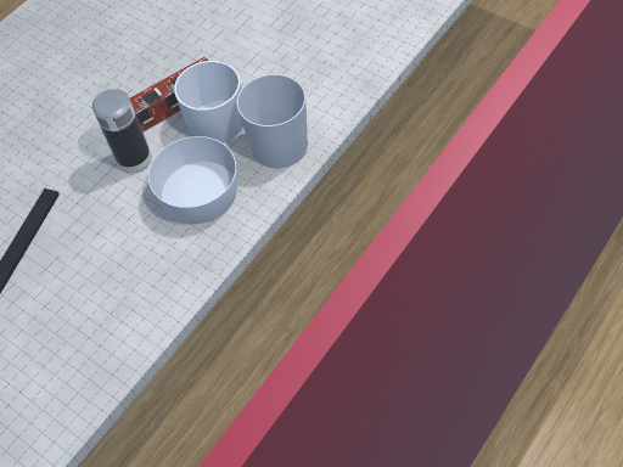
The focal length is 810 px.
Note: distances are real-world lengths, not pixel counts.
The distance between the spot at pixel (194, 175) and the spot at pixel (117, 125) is 14.0 centimeters.
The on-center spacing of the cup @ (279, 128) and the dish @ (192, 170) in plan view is 14.3 centimeters.
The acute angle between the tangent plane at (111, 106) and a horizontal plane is 1°.
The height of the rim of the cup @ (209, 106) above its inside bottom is 8.1 centimeters.
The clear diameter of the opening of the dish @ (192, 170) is 12.5 centimeters.
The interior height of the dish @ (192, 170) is 5.0 centimeters.
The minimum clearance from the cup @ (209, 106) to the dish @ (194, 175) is 2.4 centimeters.
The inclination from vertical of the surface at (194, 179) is 90°.
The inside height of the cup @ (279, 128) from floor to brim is 10.1 centimeters.
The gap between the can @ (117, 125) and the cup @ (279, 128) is 14.7 centimeters.
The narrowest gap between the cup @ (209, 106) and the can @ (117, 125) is 6.5 centimeters.
